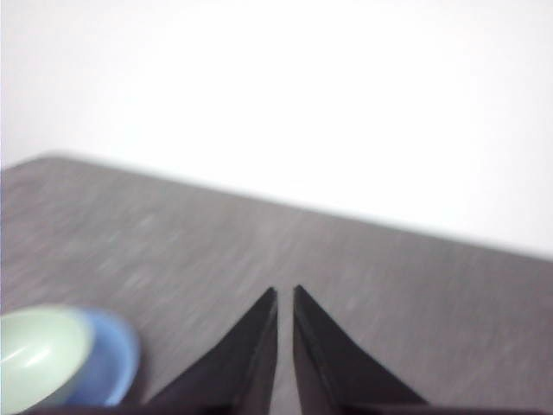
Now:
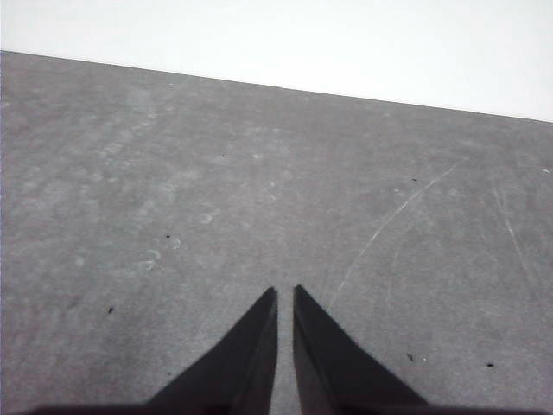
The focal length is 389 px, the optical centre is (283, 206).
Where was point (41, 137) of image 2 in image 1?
[200, 271]
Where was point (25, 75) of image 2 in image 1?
[187, 205]
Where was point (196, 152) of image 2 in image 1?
hidden
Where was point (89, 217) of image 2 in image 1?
hidden
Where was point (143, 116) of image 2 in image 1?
[268, 252]
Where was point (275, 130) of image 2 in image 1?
[370, 273]
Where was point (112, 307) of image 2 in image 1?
out of view
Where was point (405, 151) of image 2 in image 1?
[488, 308]
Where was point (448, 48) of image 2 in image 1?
[538, 206]
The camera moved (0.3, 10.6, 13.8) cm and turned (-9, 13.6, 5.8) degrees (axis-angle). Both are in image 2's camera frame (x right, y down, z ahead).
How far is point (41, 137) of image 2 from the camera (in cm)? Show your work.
Same point in image 1: (200, 271)
Lens distortion: small
Corrected for the turn = (200, 271) rotated by (9, -13.6, -5.8) degrees = (103, 225)
Disparity in y = 225 - 137 = 88 px
Pixels from centre = 225 - 206 = 19 px
Depth = (focal length * move down - pixels from centre * move ahead) / disparity = (389 * 10.6 - 19 * 13.8) / 88 = (4123.4 - 262.2) / 88 = 3861.2 / 88 = 43.9 cm
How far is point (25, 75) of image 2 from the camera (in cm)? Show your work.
Same point in image 1: (187, 205)
Lens distortion: small
Corrected for the turn = (187, 205) rotated by (9, -13.6, -5.8) degrees = (76, 156)
Disparity in y = 156 - 75 = 81 px
Pixels from centre = 156 - 206 = -50 px
Depth = (focal length * move down - pixels from centre * move ahead) / disparity = (389 * 10.6 - (-50) * 13.8) / 81 = (4123.4 - (-690)) / 81 = 4813.4 / 81 = 59.4 cm
